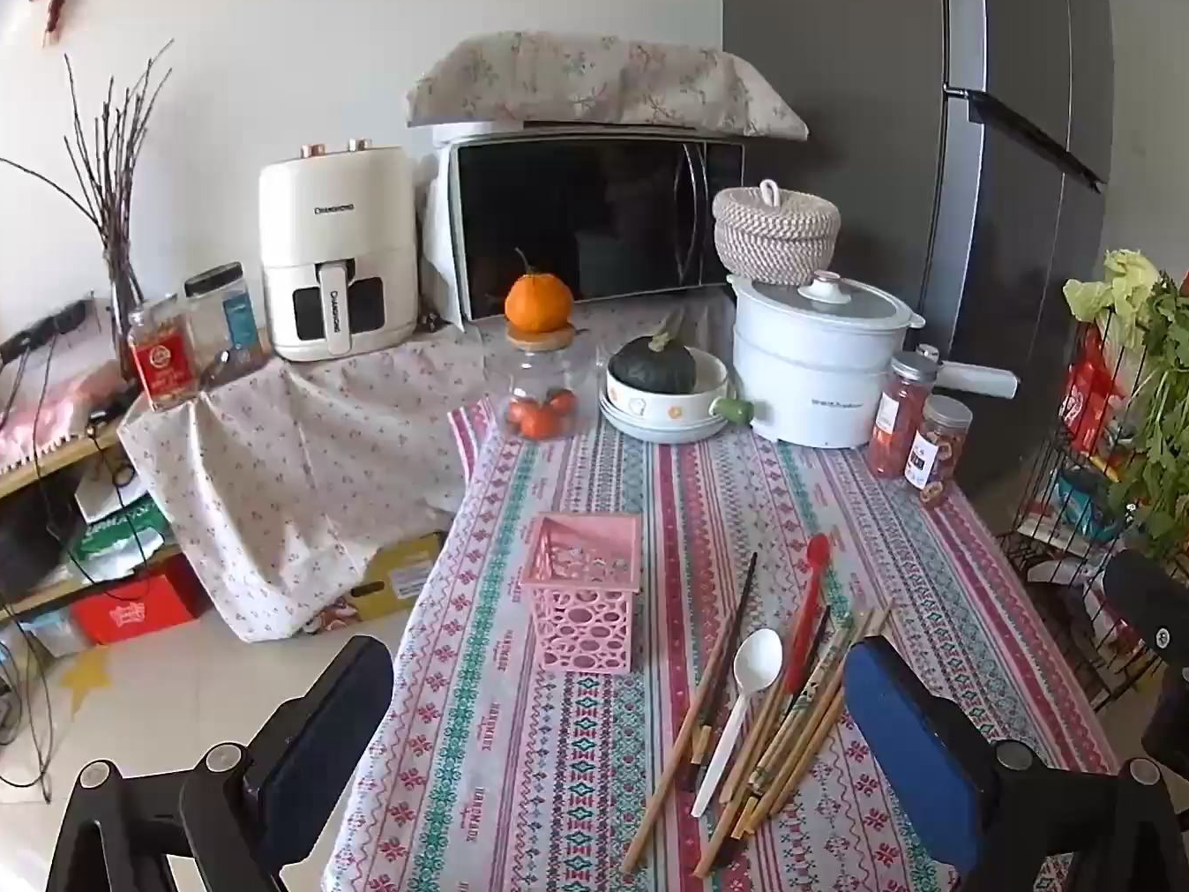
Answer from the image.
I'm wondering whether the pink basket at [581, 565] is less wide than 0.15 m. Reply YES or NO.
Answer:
YES
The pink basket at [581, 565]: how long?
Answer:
roughly 0.122 m
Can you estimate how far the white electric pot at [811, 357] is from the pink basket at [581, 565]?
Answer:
roughly 0.362 m
